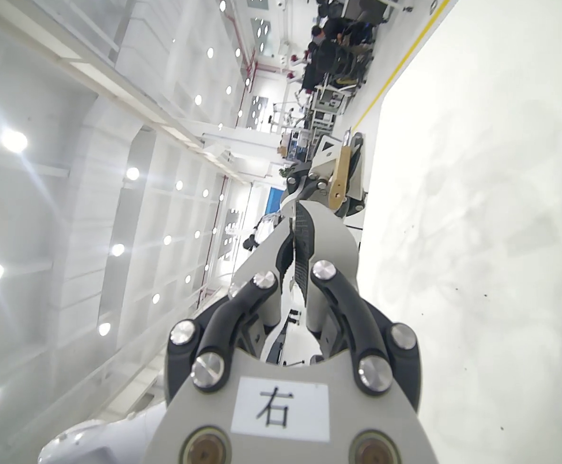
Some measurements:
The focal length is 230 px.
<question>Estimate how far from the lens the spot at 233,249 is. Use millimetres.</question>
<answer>6598</answer>
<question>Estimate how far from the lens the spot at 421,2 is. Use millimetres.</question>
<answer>1895</answer>
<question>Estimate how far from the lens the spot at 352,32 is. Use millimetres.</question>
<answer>3641</answer>
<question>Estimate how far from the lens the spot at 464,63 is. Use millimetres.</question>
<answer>259</answer>
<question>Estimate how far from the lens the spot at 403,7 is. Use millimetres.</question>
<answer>2130</answer>
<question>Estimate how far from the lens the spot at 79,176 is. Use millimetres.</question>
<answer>2731</answer>
